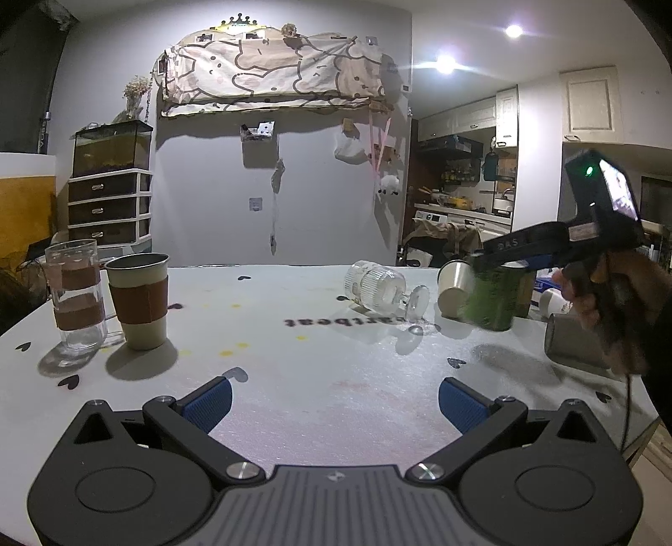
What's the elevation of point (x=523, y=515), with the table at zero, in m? 0.126
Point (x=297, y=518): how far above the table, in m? 0.123
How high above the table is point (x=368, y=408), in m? 0.000
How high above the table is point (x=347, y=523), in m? 0.123
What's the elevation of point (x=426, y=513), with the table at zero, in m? 0.125
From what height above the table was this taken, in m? 0.177
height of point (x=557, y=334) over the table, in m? 0.039
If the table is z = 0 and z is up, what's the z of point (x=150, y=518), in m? 0.122
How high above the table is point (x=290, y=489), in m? 0.122
